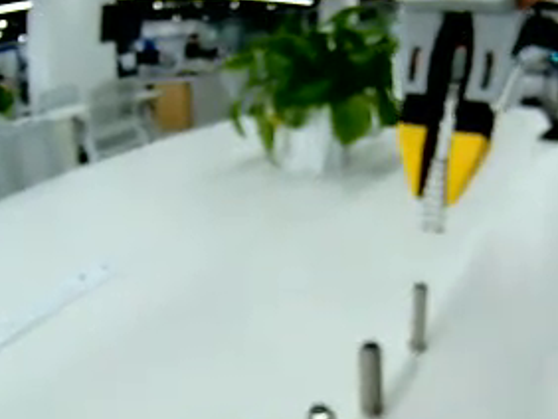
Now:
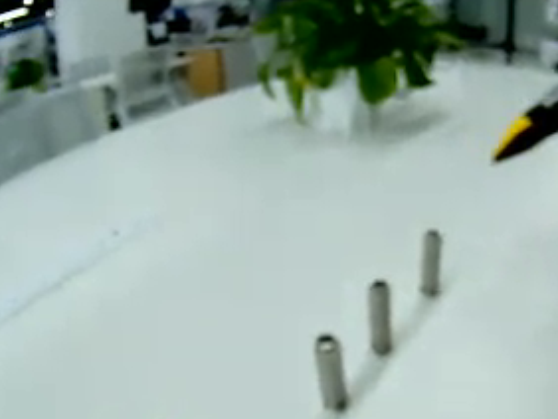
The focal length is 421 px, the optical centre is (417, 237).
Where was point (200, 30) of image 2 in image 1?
[169, 63]
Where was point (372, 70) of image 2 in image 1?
[346, 108]
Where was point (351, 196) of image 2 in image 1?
[327, 242]
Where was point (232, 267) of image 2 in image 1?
[207, 321]
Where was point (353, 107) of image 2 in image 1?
[325, 147]
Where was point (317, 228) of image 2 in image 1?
[294, 277]
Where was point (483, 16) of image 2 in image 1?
hidden
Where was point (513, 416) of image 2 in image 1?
out of view
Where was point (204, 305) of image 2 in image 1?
[180, 362]
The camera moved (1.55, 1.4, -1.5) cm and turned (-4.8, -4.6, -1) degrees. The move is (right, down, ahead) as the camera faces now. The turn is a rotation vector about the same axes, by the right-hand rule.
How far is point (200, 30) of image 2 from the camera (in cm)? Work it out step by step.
In image 1: (169, 63)
Lens distortion: too large to triangulate
Depth ≈ 453.2 cm
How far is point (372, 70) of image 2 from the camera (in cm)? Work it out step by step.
In image 1: (346, 108)
Lens distortion: too large to triangulate
Depth ≈ 66.4 cm
